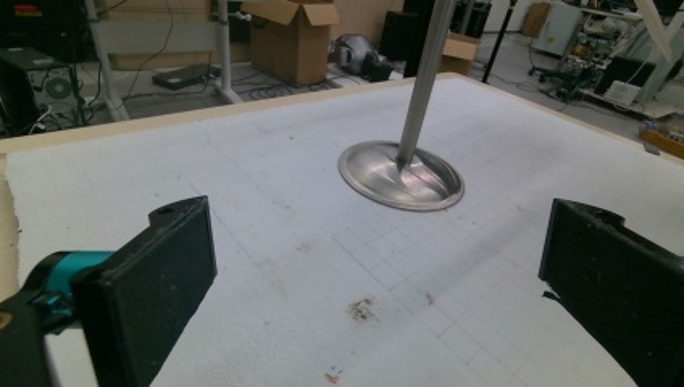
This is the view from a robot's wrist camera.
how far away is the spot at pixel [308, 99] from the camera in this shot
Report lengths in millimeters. 571 millimeters or so.
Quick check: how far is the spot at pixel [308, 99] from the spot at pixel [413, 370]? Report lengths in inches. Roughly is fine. 18 inches or so.
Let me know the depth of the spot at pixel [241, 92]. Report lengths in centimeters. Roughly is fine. 212 centimeters.
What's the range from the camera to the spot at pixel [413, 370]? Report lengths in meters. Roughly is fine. Roughly 0.22 meters from the viewpoint.
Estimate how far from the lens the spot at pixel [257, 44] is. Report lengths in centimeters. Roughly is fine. Its depth is about 237 centimeters.
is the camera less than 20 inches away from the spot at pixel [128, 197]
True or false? true
